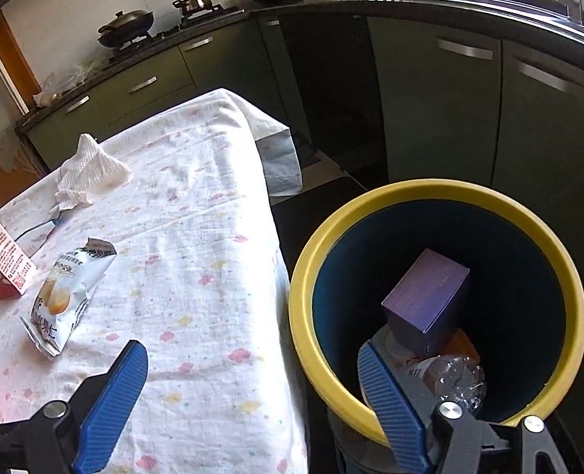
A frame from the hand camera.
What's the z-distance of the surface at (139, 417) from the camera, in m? 0.132m
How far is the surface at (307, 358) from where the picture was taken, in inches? 7.4in
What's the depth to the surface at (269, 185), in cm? 53.3cm
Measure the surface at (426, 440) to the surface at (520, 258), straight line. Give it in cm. 24.4cm
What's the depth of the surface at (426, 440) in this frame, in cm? 6.3cm
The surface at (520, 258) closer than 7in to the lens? No
